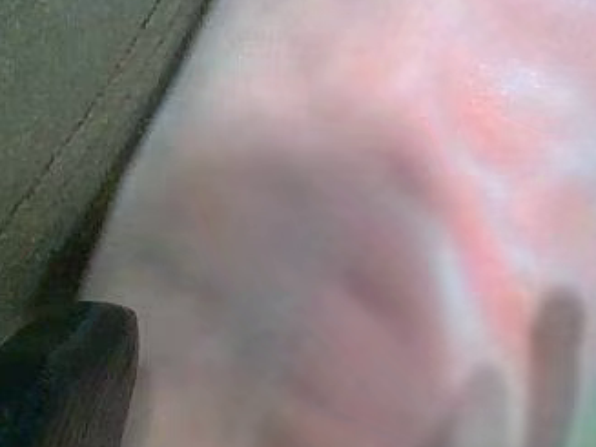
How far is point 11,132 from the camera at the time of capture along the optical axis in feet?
0.40

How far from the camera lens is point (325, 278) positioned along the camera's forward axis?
12.2 cm

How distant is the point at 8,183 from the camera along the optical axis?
0.12 m

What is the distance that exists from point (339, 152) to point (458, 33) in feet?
0.12

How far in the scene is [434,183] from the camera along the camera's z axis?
5.07 inches

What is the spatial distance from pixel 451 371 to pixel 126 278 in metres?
0.06

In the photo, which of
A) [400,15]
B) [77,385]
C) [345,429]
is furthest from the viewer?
[400,15]

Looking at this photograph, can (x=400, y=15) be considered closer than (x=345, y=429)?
No

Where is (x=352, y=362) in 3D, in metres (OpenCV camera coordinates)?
(0.009, 0.022, 0.117)

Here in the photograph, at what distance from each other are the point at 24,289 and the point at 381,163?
66mm

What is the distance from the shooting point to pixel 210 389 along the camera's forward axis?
11.8 cm

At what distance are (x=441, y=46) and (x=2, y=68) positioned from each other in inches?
3.05

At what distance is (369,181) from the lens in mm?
128

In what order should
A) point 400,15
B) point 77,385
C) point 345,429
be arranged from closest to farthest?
point 77,385 < point 345,429 < point 400,15

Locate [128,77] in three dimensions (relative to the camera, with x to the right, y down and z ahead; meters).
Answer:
(-0.032, -0.028, 0.145)

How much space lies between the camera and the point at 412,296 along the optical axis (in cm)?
12.1

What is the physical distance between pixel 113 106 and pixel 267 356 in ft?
0.19

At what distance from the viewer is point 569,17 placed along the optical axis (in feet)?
0.48

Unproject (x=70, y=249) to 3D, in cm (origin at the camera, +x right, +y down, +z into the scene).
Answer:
(-4.2, 0.5, 14.0)

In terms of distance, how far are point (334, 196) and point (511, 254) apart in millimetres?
32

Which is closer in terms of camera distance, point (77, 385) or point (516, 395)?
point (77, 385)

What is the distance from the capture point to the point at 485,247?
0.13 metres

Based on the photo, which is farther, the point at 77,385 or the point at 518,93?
the point at 518,93
